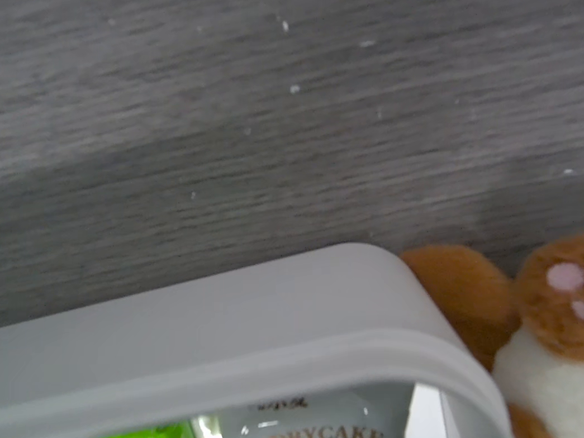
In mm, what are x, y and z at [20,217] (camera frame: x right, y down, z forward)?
(-81, 0, 119)

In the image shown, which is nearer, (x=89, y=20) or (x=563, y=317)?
(x=563, y=317)

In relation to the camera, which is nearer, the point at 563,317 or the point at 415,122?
the point at 563,317

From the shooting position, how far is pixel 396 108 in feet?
0.337

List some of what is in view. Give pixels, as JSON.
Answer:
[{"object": "storage box", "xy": [141, 360]}]

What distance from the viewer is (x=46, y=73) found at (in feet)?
0.362

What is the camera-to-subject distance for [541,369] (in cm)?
8.2

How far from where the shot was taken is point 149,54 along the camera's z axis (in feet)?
0.350

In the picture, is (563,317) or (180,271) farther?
(180,271)

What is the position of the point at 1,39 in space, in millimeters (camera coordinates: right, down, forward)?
(-77, -44, 110)

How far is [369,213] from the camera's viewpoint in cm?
10.8

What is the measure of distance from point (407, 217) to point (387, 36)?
45mm

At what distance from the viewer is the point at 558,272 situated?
0.267 ft

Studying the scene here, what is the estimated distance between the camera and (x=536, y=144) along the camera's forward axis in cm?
10.1

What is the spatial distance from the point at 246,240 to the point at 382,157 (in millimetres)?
45

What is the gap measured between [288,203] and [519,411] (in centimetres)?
7.7

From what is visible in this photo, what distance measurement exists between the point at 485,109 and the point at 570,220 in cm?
3.9

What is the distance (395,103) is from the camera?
10.3cm
